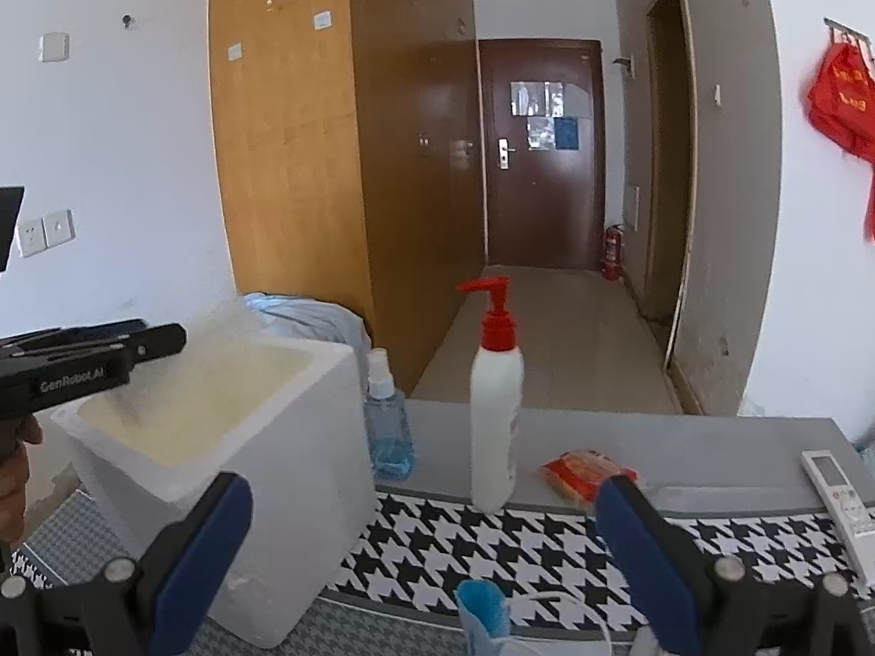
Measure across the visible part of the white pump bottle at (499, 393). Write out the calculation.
Physical size: about 4.0 cm
Edge pixels: (469, 395), (522, 392)
Size in the image = sqrt((522 - 469)^2 + (395 - 392)^2) = 53 px
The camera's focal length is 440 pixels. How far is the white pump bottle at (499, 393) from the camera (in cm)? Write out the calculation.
Depth = focal length * physical size / size in the image = 440 * 4.0 / 53 = 33.2 cm
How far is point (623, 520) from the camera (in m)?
0.091
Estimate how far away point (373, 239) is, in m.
1.430
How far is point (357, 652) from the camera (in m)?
0.248
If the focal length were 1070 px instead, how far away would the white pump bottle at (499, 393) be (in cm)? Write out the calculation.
Depth = focal length * physical size / size in the image = 1070 * 4.0 / 53 = 80.8 cm
